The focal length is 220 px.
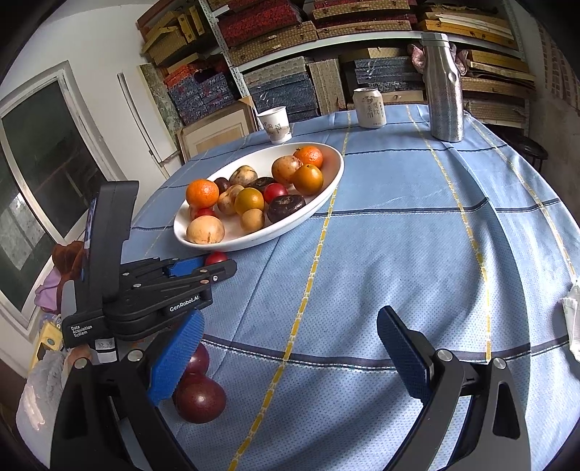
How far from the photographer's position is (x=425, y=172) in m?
0.256

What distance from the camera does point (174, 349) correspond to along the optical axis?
0.078 meters

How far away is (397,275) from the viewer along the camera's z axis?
17.2 cm

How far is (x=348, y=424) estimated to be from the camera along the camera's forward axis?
103 millimetres

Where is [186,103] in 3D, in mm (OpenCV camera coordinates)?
(-790, -1086, 1294)

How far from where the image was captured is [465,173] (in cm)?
22.2

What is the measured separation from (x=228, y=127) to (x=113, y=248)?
1412mm

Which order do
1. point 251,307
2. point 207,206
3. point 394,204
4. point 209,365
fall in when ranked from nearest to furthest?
1. point 209,365
2. point 251,307
3. point 394,204
4. point 207,206

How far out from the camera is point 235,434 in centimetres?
11.3

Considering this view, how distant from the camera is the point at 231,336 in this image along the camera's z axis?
181mm

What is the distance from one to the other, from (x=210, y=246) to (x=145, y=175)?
1.452 m

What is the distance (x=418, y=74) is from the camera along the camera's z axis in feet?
2.627

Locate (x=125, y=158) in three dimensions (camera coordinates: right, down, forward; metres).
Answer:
(-1.080, -0.574, 1.068)

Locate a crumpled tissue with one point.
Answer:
(573, 326)

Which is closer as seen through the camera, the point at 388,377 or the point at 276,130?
the point at 388,377

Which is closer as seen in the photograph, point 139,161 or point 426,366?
point 426,366

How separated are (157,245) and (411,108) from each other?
25.51 inches

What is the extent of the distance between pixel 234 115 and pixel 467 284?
1454 millimetres
